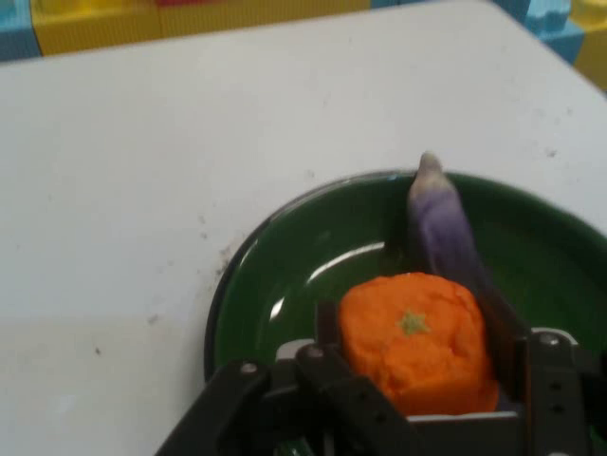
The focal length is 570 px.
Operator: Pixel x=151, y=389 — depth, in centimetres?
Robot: around 27.7 centimetres
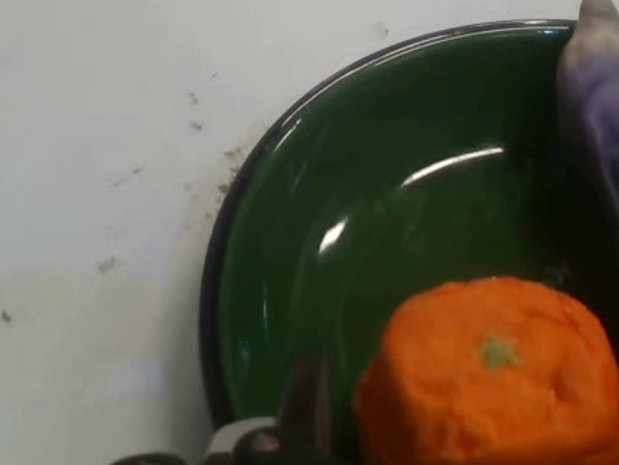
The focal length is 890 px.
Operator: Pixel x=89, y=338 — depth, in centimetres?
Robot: around 25.1 centimetres
